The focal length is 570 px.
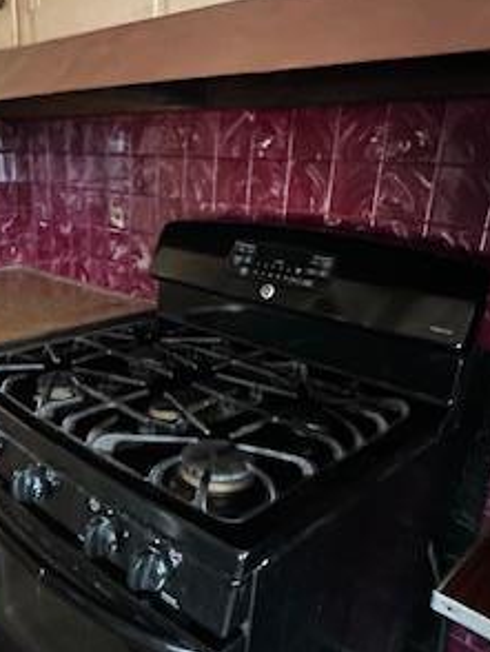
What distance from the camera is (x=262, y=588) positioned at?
67 centimetres

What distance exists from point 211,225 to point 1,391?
0.69m

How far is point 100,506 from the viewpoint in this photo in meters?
0.77

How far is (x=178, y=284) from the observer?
4.82 feet

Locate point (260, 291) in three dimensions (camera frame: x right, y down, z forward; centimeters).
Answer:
(2, -7, 132)

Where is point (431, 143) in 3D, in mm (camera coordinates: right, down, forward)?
(340, -342, 1216)

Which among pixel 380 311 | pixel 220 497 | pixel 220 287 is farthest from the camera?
pixel 220 287

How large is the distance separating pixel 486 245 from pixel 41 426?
0.88 meters

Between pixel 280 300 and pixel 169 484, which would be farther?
pixel 280 300

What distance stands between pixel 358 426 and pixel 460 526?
1.55 feet

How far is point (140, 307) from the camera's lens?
168cm

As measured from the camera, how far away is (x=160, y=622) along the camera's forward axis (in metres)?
0.70

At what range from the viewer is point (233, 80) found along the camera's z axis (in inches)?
48.5

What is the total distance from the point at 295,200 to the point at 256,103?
0.77ft

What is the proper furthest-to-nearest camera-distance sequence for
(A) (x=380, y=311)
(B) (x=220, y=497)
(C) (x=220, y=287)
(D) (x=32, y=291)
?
1. (D) (x=32, y=291)
2. (C) (x=220, y=287)
3. (A) (x=380, y=311)
4. (B) (x=220, y=497)

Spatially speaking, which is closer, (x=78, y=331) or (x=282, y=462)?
(x=282, y=462)

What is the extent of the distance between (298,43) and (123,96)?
686 millimetres

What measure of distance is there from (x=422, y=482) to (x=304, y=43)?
2.39 ft

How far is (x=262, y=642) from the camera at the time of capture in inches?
27.9

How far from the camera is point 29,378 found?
3.52ft

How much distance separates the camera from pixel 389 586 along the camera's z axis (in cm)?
108

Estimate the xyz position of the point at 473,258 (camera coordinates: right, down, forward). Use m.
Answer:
(0.41, -0.12, 1.19)

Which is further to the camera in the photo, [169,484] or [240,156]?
[240,156]
